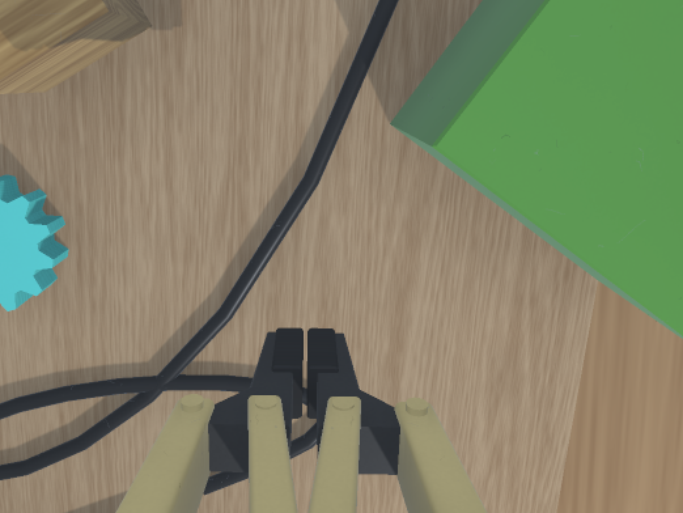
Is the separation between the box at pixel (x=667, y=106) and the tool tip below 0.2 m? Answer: Yes.
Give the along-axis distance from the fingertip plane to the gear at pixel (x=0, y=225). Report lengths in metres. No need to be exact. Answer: Roughly 0.06 m.
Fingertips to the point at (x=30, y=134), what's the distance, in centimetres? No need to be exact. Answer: Roughly 14 cm.
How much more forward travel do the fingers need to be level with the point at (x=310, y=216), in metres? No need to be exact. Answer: Roughly 0.07 m.
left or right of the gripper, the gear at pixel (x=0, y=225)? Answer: Left.
